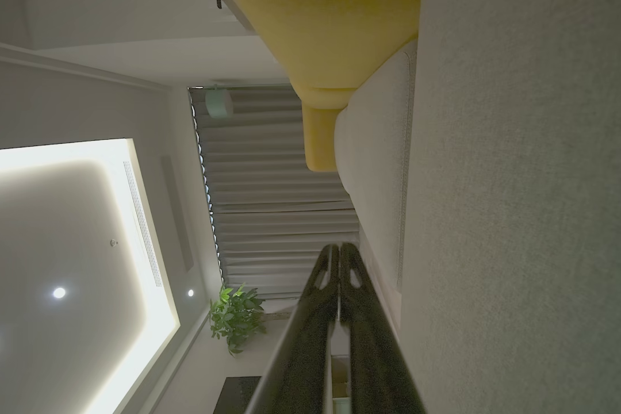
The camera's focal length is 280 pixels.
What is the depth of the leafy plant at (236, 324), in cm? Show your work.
Physical size ~ 71.3 cm
Edge pixels: (233, 292), (240, 352)
Size in pixels = sqrt((240 - 233)**2 + (352 - 292)**2) = 60 px
Depth = focal length * physical size / size in pixels = 280 * 71.3 / 60 = 332.7 cm
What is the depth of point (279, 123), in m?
3.539
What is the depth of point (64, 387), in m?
1.999
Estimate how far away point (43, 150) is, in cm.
184.7
